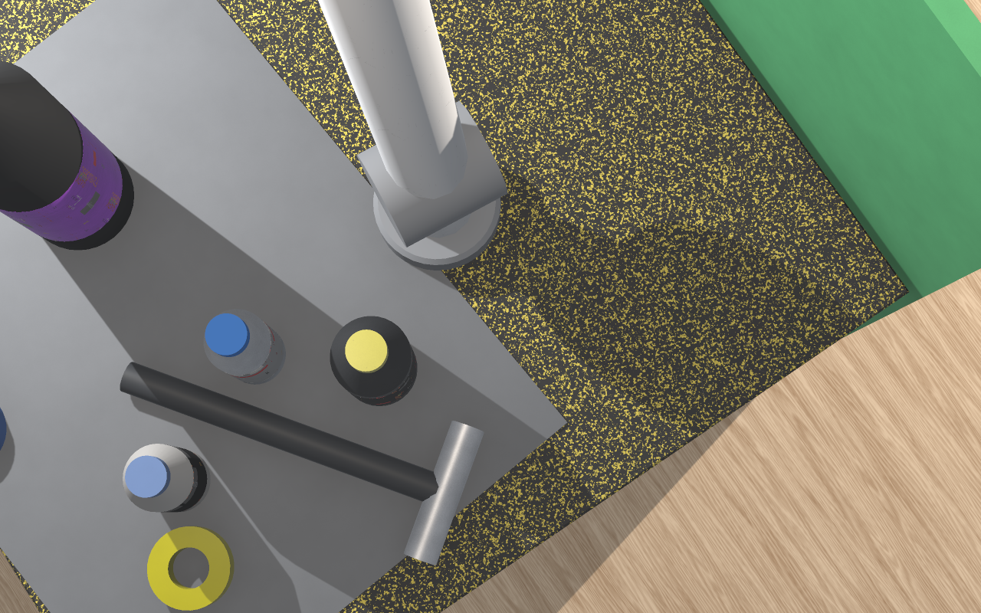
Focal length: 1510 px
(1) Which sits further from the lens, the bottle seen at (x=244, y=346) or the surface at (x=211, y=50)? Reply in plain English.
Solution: My answer is the surface at (x=211, y=50).
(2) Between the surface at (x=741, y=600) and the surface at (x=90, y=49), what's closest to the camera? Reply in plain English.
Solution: Looks like the surface at (x=90, y=49).
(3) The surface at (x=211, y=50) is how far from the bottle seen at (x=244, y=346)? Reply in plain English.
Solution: 0.30 metres or so.
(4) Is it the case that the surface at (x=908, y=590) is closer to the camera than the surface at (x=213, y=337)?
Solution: no
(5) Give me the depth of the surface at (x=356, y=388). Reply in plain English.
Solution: Close to 1.11 metres.
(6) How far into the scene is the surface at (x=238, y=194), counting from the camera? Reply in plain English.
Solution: Roughly 1.23 metres.
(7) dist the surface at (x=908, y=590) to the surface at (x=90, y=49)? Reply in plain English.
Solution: It's about 1.17 metres.
